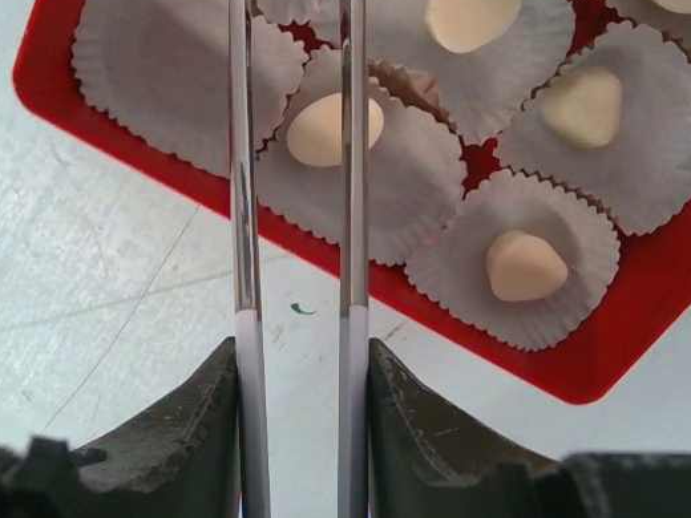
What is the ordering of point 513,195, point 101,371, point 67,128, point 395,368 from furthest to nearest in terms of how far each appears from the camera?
1. point 101,371
2. point 513,195
3. point 67,128
4. point 395,368

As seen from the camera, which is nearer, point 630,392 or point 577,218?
point 577,218

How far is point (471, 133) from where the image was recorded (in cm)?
23.1

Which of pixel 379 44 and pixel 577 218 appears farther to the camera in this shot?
pixel 577 218

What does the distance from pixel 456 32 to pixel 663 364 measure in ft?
0.660

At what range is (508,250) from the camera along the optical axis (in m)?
0.253

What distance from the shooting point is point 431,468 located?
0.069 metres

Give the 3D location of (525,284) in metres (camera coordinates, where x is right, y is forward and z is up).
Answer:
(0.079, 0.259, -0.012)

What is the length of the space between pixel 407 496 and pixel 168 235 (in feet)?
0.703

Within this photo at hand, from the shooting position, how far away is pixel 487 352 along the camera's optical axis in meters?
0.248

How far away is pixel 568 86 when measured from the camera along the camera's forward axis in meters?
0.231

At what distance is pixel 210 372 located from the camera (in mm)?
114

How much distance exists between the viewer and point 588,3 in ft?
0.732

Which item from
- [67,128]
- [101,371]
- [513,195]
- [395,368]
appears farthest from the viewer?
[101,371]

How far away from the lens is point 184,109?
0.768ft

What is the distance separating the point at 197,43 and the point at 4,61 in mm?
86

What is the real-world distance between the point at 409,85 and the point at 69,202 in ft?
0.533

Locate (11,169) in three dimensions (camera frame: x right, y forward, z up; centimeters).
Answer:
(-15.4, 25.3, 4.1)

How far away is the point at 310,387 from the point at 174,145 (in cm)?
14.4

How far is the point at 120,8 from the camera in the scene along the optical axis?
217 mm

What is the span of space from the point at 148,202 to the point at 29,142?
2.29 inches

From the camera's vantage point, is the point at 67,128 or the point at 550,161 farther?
the point at 550,161

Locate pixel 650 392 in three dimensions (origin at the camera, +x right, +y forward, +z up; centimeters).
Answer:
(15.9, 30.7, -7.0)
